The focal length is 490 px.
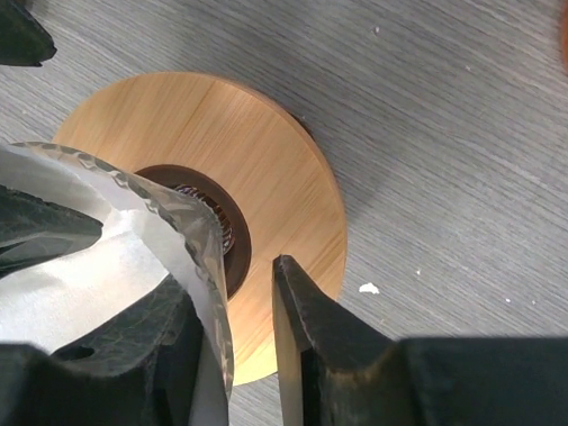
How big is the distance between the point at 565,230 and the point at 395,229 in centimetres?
7.7

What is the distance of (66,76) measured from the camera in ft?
0.87

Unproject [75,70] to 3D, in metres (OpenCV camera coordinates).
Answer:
(-0.117, -0.080, 0.264)

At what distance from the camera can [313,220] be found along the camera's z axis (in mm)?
160

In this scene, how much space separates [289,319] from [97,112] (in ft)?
0.36

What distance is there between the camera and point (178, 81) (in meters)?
0.16

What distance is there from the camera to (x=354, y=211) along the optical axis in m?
0.26

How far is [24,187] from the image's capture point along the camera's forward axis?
0.12 meters

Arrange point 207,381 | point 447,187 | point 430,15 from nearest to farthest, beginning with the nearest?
point 207,381 → point 430,15 → point 447,187

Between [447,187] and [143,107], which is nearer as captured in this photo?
[143,107]

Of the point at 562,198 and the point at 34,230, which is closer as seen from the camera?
the point at 34,230

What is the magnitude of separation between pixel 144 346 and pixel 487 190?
0.667 feet

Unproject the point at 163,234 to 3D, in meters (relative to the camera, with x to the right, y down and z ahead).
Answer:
(-0.027, 0.005, 0.109)

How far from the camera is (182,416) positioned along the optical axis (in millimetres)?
93

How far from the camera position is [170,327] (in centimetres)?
8.8

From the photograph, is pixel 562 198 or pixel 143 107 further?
pixel 562 198

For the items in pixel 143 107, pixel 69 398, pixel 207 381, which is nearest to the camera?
pixel 69 398

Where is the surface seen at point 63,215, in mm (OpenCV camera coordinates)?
(-59, 1, 127)

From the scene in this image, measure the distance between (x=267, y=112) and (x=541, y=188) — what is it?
0.15 metres

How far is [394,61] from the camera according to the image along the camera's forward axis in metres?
0.23

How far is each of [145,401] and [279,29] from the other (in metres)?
0.21

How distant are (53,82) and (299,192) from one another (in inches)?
7.46

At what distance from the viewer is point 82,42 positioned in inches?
10.17
